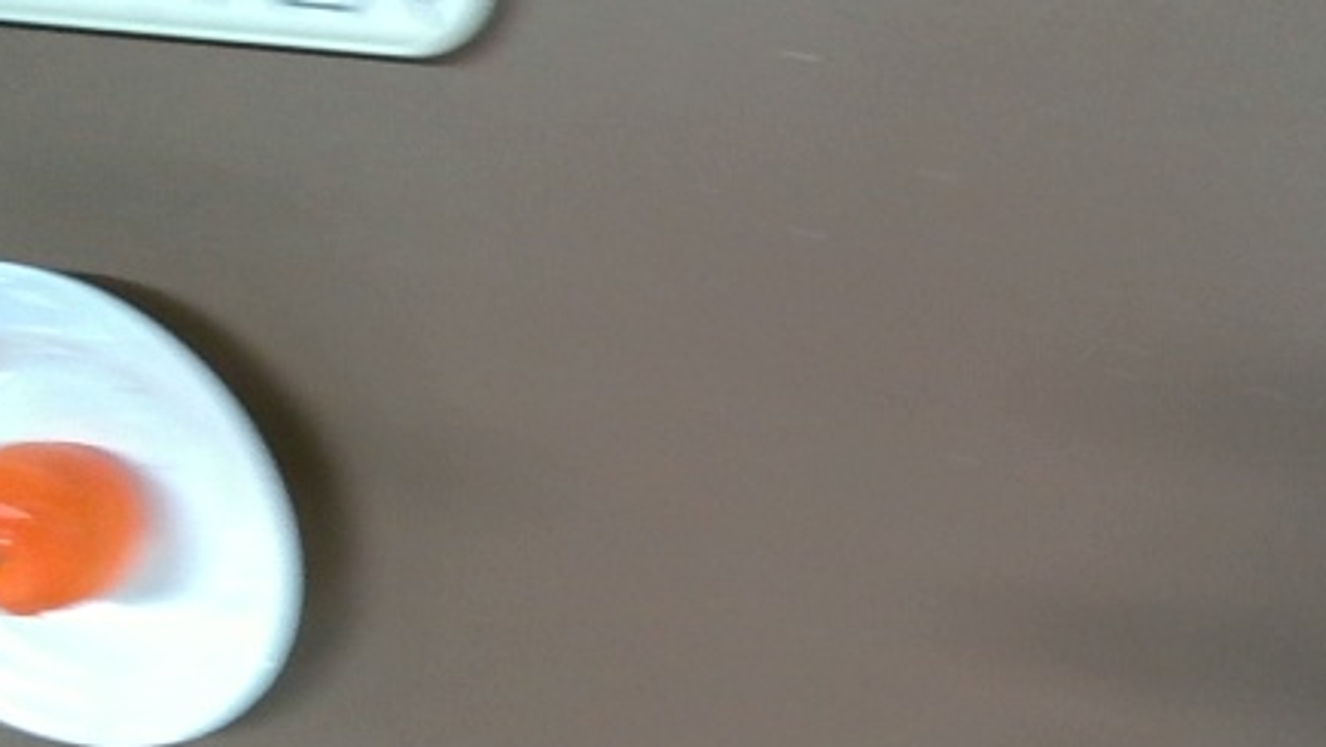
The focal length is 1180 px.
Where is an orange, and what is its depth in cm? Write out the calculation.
Location: (35, 522)
Opposite edges: (20, 442), (61, 605)
Span in pixels = √((61 − 20)² + (605 − 442)²) = 168 px
Physical span ≈ 7.1 cm
Depth = focal length × physical span / span in pixels = 1180 × 7.1 / 168 = 49.9 cm
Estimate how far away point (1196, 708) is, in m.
0.506
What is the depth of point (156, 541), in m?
0.532
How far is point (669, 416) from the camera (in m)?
0.486
